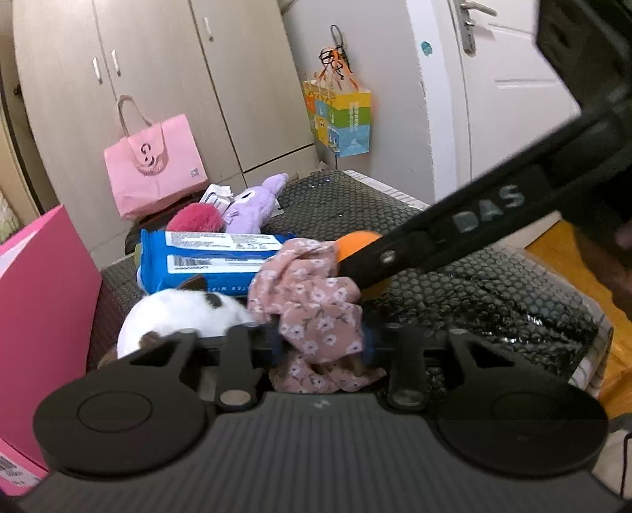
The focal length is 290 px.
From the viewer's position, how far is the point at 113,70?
0.699 m

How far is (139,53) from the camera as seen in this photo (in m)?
0.726

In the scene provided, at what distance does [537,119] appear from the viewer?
0.788m

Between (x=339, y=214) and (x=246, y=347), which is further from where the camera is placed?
(x=339, y=214)

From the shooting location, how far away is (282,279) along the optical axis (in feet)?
0.471

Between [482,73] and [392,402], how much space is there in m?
0.884

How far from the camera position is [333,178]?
406mm

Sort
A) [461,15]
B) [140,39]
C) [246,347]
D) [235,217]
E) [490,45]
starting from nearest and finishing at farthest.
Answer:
[246,347] < [235,217] < [461,15] < [490,45] < [140,39]

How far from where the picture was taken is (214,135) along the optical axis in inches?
39.50

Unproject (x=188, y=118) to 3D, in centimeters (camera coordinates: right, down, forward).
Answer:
(-47.5, -45.0, 92.5)

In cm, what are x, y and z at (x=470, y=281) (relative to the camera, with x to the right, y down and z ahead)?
(10.6, 2.8, 18.8)

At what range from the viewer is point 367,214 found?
0.986ft

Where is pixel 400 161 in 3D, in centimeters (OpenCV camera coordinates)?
(23.1, -23.4, 80.9)

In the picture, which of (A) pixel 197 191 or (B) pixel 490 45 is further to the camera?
(A) pixel 197 191

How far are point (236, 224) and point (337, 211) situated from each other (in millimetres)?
112

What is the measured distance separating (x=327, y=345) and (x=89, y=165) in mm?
1099

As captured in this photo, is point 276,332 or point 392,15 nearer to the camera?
point 276,332

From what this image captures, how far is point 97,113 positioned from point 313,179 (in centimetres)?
89.9

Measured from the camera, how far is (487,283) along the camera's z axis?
7.13 inches

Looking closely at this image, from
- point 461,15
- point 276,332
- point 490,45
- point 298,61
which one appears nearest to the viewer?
point 276,332

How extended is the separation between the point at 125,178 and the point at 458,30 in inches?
42.10

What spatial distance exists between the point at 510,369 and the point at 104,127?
3.766ft

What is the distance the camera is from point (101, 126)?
2.478ft
